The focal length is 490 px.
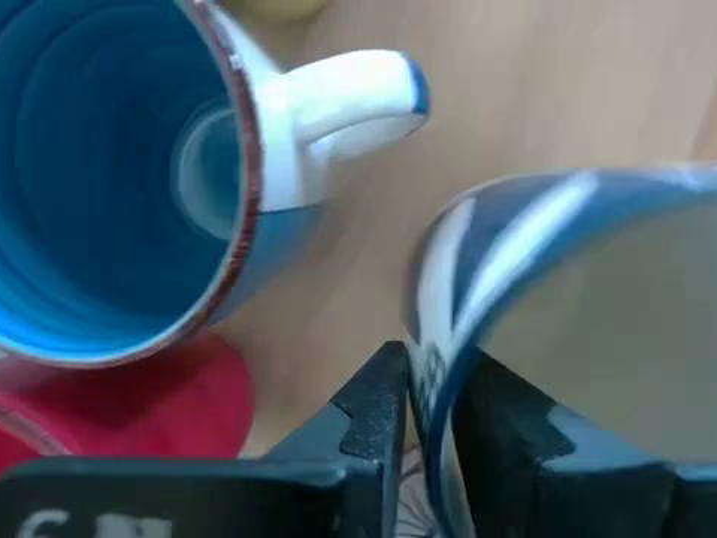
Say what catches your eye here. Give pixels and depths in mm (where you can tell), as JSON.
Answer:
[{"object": "blue mug", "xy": [75, 165], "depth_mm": 142}, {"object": "red mug", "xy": [75, 434], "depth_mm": 114}, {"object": "blue-and-white patterned mug", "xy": [614, 313]}]

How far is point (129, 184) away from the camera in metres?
0.164

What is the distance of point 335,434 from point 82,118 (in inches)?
4.84

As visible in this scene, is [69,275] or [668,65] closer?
[69,275]

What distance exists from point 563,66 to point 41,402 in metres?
0.188

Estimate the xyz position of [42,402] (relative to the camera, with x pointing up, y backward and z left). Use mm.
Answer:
(-32, -116, 74)

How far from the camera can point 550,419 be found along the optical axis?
0.067 metres

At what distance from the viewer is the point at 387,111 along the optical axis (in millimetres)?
106

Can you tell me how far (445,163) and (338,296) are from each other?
0.067 meters

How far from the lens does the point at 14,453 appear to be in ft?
0.512

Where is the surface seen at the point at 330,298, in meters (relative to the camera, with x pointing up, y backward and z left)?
(-0.012, -0.198, 0.011)

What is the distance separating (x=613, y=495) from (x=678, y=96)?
0.170 metres

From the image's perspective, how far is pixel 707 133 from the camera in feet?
0.660

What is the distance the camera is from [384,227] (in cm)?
18.9

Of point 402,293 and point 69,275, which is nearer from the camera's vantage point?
point 69,275

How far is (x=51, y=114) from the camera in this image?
0.130 m

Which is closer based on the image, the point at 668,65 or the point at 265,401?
the point at 668,65

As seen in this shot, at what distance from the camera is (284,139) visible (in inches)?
3.96
